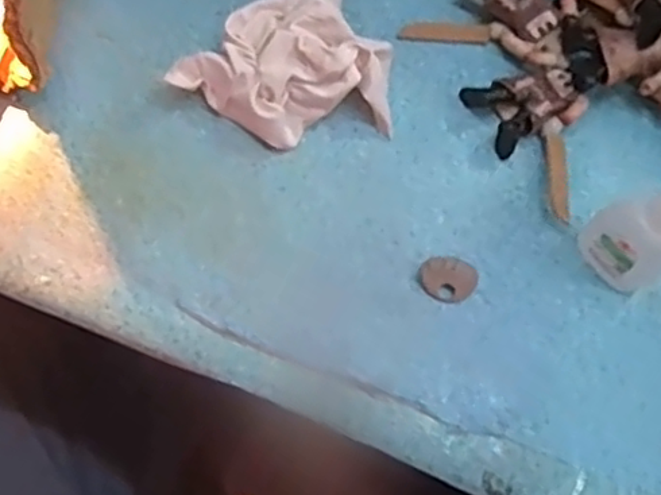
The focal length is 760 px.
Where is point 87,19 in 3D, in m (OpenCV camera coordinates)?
(-0.119, -0.112, 0.356)

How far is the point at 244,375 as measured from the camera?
1.070 ft

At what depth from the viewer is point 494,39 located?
38.6 centimetres

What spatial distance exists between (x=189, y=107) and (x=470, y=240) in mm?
144

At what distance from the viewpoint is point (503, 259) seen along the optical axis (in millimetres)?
357

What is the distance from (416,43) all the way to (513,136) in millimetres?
68

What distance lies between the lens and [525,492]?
0.332 m

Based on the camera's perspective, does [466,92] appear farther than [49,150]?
Yes

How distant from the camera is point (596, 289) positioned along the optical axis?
1.177 ft

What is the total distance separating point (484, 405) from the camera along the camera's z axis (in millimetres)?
339

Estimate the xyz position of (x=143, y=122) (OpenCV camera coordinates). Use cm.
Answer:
(-8.8, -5.9, 34.8)

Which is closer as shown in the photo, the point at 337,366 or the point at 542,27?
the point at 337,366

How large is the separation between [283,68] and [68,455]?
1.073ft

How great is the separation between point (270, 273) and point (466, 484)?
0.119m

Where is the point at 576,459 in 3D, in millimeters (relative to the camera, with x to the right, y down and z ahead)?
(101, 87, 339)

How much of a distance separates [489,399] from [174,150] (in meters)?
0.176

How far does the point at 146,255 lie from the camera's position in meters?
0.330

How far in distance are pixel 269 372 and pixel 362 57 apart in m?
0.147

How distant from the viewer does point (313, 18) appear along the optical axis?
0.344 m

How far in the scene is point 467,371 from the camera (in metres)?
0.342
